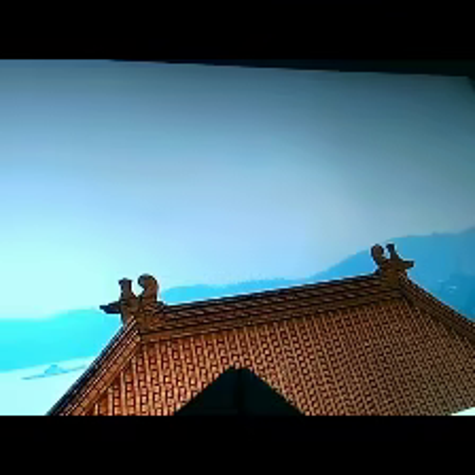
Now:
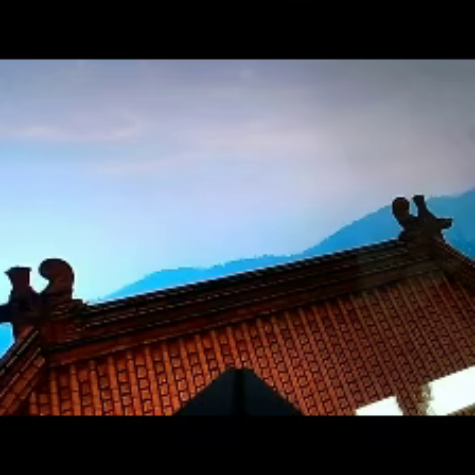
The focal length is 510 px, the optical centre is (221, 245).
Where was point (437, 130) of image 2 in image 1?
[439, 170]
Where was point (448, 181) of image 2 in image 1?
[447, 218]
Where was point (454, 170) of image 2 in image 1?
[454, 208]
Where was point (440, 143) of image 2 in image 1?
[440, 182]
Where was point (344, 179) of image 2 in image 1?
[349, 210]
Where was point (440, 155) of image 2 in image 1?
[440, 194]
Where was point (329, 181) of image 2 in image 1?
[335, 211]
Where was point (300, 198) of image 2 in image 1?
[307, 225]
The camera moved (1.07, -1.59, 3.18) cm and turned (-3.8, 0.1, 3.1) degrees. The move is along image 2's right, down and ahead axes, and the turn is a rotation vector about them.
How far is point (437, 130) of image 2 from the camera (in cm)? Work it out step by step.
Match in image 1: (439, 170)
Lens distortion: small
Corrected for the turn = (439, 170) rotated by (3.8, -0.1, -3.1) degrees = (435, 123)
Parallax in y = 123 − 130 = -7 px, too small to triangulate
Estimated depth ≈ 64.4 cm
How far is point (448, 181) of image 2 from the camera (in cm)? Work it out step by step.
Match in image 1: (447, 218)
Lens distortion: small
Corrected for the turn = (447, 218) rotated by (3.8, -0.1, -3.1) degrees = (445, 172)
Parallax in y = 172 − 181 = -9 px, too small to triangulate
Estimated depth ≈ 63.0 cm
